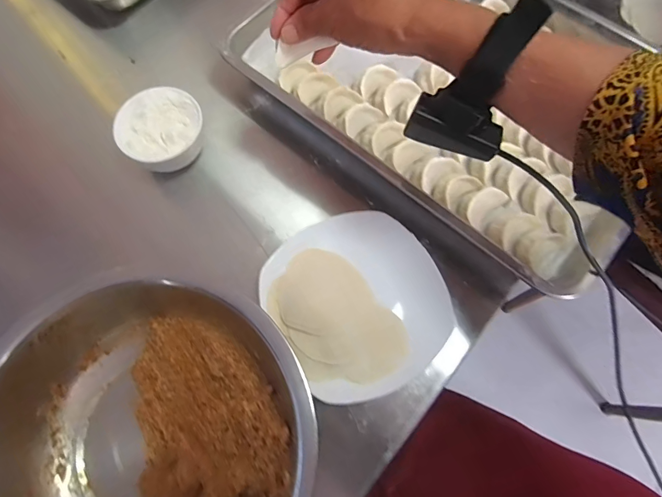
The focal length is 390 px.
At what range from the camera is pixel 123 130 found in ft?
1.399

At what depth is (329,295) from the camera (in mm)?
395

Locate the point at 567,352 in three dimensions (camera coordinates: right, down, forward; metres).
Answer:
(0.607, 0.267, 1.028)

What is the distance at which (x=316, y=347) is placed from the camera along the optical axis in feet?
1.216

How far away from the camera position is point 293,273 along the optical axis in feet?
1.315

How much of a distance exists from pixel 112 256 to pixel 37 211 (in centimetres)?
20.8

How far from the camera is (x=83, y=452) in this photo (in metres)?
0.363

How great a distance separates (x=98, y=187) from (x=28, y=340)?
781 mm

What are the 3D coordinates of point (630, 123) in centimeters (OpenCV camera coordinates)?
(16.8, -7.0, 22.6)

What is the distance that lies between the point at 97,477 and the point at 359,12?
46.3cm

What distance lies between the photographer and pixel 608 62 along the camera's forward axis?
23.2cm

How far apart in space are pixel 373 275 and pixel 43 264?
2.809 feet

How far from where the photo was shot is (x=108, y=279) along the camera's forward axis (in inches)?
39.42

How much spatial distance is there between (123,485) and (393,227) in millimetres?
365

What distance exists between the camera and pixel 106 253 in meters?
1.006

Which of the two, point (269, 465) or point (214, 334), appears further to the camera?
point (214, 334)

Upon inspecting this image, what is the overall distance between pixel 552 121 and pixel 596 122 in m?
0.025

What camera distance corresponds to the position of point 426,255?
1.349ft

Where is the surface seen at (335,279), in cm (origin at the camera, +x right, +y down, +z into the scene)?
(0.4, 3.2, 40.3)

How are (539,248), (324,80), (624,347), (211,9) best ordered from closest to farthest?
(539,248) < (324,80) < (211,9) < (624,347)

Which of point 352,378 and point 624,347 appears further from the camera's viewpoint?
point 624,347

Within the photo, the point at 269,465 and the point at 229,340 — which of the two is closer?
the point at 269,465

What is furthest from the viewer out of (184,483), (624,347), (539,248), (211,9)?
(624,347)
